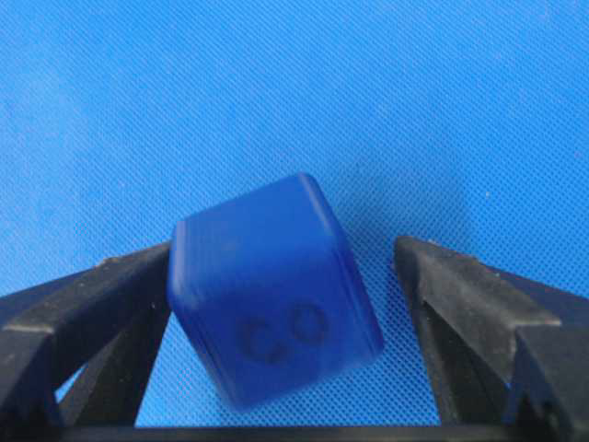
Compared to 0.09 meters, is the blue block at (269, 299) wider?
No.
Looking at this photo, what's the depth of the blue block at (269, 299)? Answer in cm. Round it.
12 centimeters or so.
